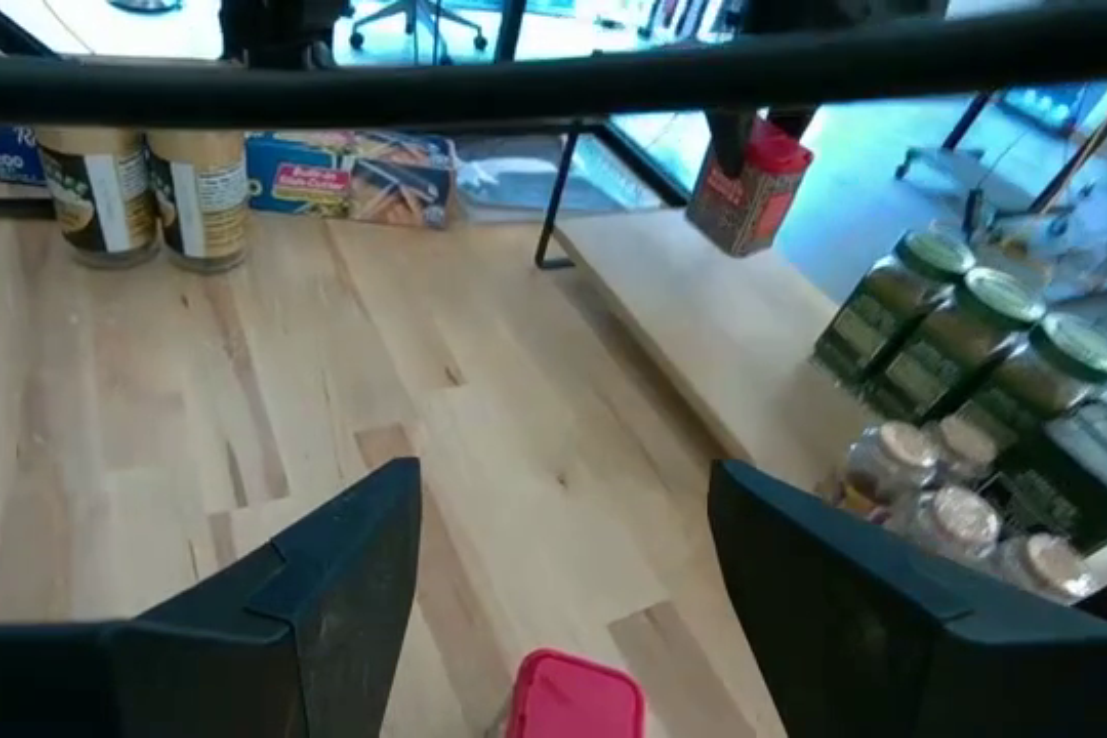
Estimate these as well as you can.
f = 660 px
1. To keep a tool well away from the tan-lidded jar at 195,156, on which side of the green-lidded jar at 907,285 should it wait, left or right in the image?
right
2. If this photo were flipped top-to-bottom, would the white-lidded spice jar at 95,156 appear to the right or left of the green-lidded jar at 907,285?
left
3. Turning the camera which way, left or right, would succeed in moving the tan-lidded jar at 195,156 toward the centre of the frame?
left
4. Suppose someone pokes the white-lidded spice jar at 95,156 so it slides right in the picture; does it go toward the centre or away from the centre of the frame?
toward the centre
